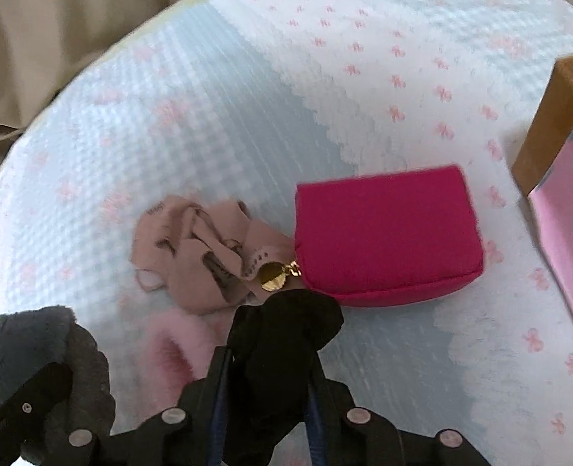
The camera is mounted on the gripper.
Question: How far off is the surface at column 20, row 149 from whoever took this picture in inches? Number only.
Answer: 16.7

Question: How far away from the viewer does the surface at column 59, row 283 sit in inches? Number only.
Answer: 9.9

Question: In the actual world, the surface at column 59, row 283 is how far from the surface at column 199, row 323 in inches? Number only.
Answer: 7.6

